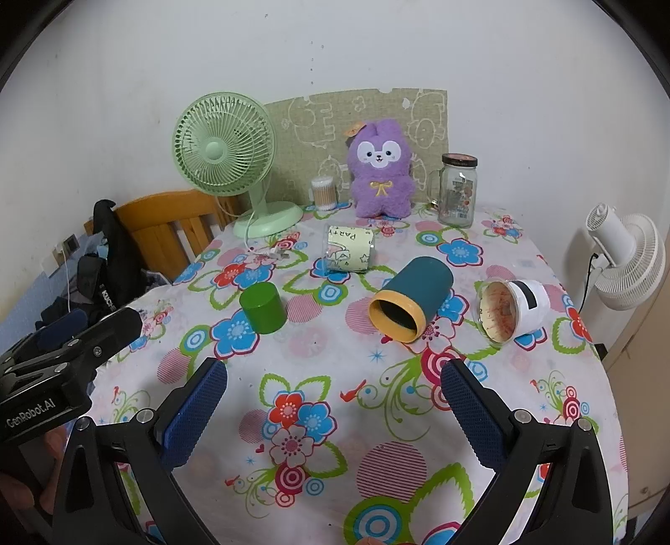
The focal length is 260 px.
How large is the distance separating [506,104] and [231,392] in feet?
2.463

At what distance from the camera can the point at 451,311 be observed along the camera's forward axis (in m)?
0.300

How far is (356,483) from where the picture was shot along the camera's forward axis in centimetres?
16.6

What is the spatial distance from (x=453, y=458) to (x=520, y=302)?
16.2 cm

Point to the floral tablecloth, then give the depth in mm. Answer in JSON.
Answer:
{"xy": [335, 419], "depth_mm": 217}

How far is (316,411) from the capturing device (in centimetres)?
22.5

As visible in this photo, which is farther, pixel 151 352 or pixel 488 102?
pixel 488 102

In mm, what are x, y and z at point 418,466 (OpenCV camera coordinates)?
(71, 149, 168)

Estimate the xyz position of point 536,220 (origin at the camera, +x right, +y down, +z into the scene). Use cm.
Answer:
(56.0, -18.2, 53.0)

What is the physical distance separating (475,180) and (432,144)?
164 mm

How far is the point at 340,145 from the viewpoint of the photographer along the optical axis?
54.2 cm

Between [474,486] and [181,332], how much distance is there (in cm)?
40.5

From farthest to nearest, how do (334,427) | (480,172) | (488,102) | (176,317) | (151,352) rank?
(480,172) > (488,102) > (176,317) > (151,352) > (334,427)

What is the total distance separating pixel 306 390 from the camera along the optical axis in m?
0.246

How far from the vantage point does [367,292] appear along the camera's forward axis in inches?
13.83

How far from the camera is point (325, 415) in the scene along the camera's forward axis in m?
0.221

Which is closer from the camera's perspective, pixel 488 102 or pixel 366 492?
pixel 366 492

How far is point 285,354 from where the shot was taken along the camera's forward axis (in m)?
0.286
